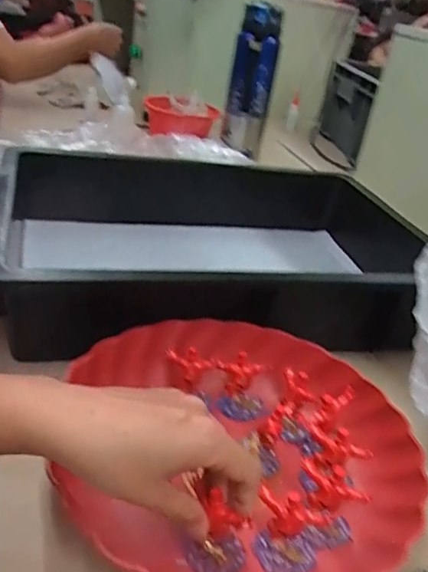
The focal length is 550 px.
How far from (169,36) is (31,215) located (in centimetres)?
53.0

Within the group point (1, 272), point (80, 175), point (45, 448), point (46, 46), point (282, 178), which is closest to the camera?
point (45, 448)

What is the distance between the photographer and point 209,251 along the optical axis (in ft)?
2.463

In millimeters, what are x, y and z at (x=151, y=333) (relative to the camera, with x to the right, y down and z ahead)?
(-50, 38, 438)

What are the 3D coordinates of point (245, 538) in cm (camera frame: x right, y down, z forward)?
(1.9, 15.4, 33.2)

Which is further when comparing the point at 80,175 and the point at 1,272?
the point at 80,175

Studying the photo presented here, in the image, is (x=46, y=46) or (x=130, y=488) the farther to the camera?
(x=46, y=46)

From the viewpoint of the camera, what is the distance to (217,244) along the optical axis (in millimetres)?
751

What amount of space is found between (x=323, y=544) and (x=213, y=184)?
483 millimetres

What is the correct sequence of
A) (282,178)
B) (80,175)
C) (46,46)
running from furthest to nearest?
1. (46,46)
2. (282,178)
3. (80,175)

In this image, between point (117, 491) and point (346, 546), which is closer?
point (117, 491)

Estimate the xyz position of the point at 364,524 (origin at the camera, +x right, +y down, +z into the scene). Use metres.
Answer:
(0.098, 0.155, 0.352)

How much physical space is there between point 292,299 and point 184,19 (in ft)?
2.379

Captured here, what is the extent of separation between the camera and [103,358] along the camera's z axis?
417mm

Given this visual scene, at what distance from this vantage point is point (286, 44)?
1154 mm

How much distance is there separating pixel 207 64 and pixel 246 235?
1.632 ft

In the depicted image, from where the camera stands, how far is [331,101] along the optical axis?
4.072 ft

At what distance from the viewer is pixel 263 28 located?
0.858 m

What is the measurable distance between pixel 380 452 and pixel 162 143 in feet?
2.057

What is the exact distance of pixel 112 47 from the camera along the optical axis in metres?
1.262

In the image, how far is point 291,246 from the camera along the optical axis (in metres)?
0.765

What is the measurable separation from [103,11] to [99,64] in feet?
0.545

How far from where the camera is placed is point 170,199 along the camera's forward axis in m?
0.711
